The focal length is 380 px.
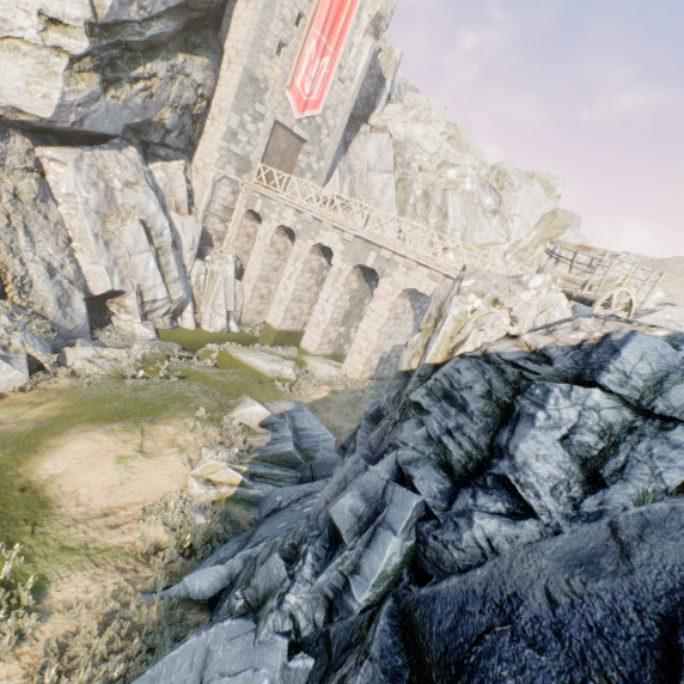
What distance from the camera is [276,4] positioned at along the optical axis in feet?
64.6

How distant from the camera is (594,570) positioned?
3.02m

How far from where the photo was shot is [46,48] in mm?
13866

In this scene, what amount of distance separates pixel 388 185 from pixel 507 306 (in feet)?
93.8

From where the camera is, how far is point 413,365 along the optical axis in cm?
803

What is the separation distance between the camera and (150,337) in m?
18.4

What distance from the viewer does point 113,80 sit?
16215mm

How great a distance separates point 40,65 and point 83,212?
17.1ft

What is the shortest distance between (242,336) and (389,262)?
10050 millimetres

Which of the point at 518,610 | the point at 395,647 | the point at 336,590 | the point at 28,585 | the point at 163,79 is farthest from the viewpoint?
the point at 163,79

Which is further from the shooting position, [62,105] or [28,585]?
[62,105]

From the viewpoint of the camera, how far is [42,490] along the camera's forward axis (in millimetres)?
8642

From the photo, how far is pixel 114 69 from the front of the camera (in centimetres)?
1619

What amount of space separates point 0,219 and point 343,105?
2123 cm

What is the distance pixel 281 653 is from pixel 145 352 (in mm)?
12548

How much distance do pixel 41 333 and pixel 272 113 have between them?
56.8 ft

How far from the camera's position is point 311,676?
14.5 feet

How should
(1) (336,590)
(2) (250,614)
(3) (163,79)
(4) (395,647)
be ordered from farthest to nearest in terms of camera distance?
(3) (163,79) > (2) (250,614) > (1) (336,590) > (4) (395,647)

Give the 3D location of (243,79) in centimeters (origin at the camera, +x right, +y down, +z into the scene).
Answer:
(-528, -1410, 2032)

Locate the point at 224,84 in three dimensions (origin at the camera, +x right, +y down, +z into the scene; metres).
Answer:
(-6.47, -14.20, 20.86)

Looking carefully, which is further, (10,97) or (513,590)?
(10,97)

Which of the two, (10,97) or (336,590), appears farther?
(10,97)

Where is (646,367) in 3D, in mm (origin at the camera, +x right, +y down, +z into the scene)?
(3665, 306, 4598)
